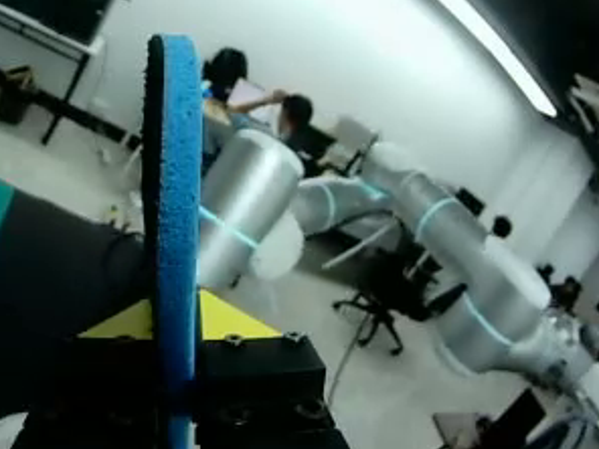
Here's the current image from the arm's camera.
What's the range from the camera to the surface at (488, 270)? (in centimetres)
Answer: around 58.0 centimetres
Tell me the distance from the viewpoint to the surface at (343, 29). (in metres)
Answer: around 3.210 metres
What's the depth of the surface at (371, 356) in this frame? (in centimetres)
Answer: around 299.5 centimetres
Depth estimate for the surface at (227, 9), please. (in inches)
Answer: around 111.0 inches
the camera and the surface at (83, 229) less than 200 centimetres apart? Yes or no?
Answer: yes
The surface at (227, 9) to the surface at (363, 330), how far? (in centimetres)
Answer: around 263.2 centimetres
